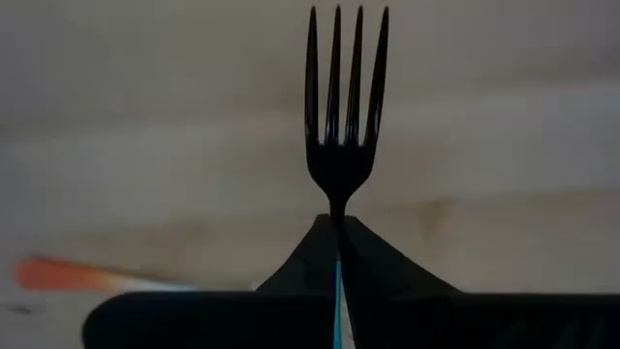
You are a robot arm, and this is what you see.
- Point 398,42 is how far from the camera? Answer in a sentence.
- The camera is separated from point 398,42 by 0.130 m.
- Distance of point 280,193 from the lens? Answer in a sentence.
- Relative to the camera, point 280,193 sits at a depth of 0.149 m.
- For point 203,250 and point 468,57, whose distance to the camera is larger? Answer in a sentence.
- Comparing point 203,250 with point 468,57, the object at greater depth is point 203,250.
- For this image, determine the depth of point 390,242. Answer in a sentence.
- The estimated depth of point 390,242 from the camera is 0.155 m.
- Would you say point 277,174 lies more than 0.1 m from where the camera is? (Y/N)
- Y
- how far away is point 446,63 from the camera in this shot
Answer in a sentence.
- Measured from the camera, point 446,63 is 0.132 m away.
- How far is point 468,57 away from point 203,250? Answer in a sentence.
- Going straight from point 468,57 to point 203,250 covers 0.151 m.
